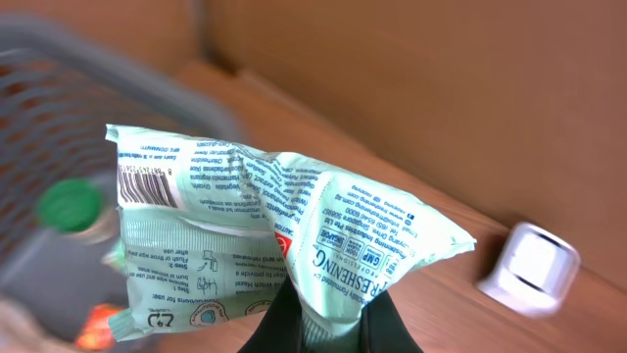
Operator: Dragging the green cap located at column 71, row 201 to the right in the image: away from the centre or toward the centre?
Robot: toward the centre
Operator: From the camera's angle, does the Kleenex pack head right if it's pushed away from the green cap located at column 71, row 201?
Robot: yes
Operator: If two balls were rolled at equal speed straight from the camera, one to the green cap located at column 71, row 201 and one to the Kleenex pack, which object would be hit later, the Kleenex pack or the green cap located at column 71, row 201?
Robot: the green cap
